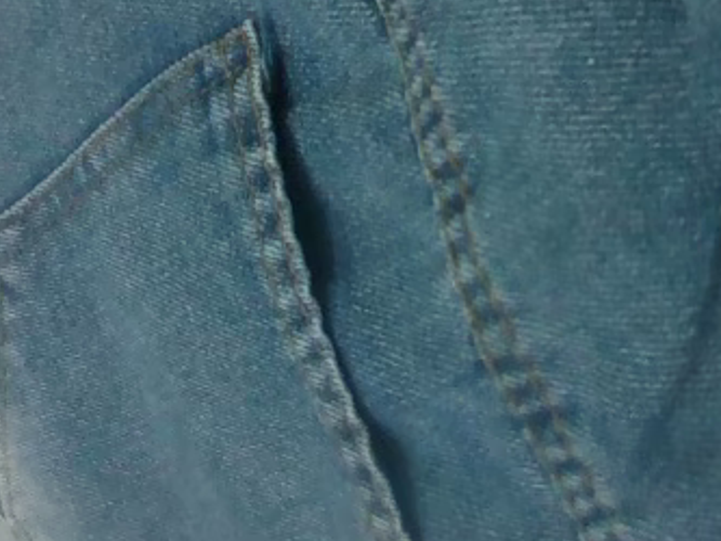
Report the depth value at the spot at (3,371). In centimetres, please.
Its depth is about 29.3 cm.
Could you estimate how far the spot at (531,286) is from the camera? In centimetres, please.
Depth: 16.6 cm.
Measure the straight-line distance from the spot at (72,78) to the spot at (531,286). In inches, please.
~4.6 in
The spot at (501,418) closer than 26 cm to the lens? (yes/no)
Yes.
